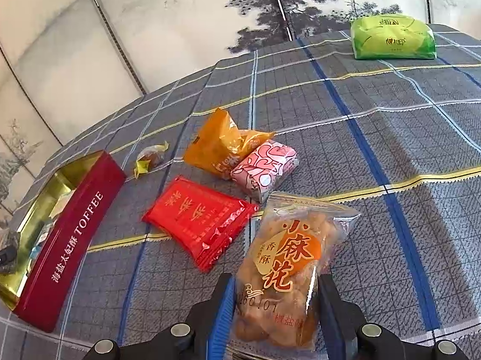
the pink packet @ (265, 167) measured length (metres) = 0.051
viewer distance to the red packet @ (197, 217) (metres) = 0.201
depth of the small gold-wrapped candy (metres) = 0.290
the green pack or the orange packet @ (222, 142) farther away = green pack
